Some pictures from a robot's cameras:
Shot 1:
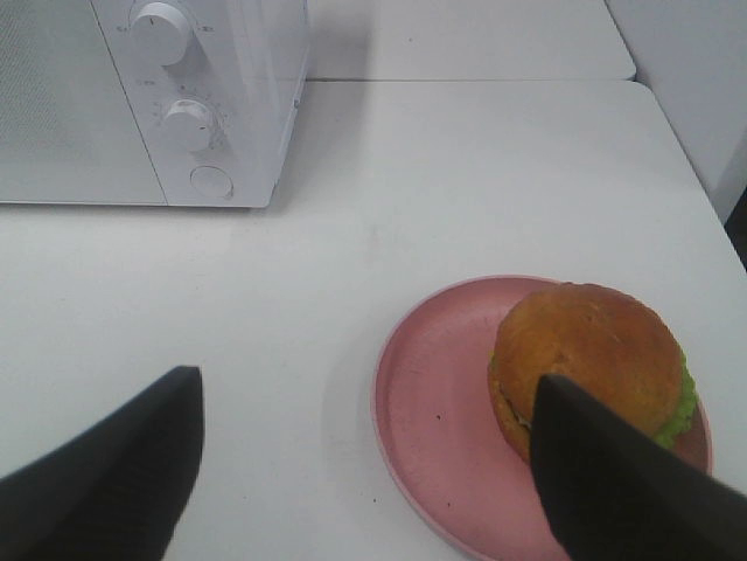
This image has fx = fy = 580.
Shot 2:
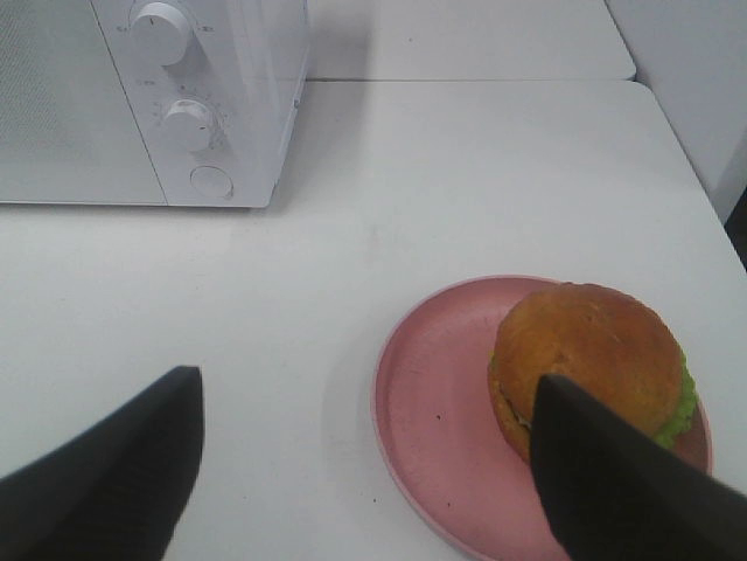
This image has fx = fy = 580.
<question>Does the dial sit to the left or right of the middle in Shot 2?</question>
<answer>left</answer>
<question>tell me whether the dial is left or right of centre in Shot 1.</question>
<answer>left</answer>
